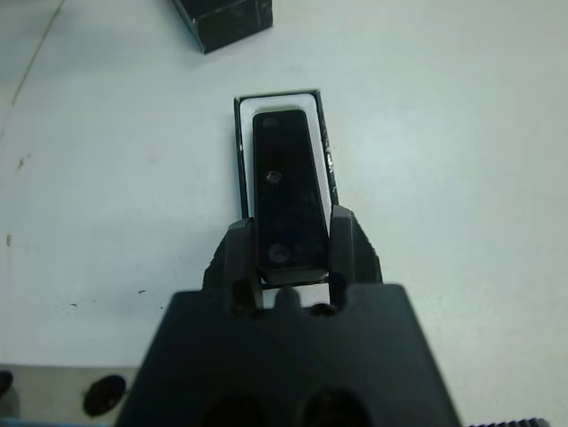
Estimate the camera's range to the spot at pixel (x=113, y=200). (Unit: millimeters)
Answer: 159 mm
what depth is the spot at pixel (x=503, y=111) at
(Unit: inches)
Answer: 6.8 in
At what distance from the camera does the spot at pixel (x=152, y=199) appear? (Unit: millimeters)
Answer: 159 mm
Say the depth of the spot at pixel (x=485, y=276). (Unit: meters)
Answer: 0.143 m
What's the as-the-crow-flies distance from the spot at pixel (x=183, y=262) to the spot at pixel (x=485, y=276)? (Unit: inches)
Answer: 6.6 in
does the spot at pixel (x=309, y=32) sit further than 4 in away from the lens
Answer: yes
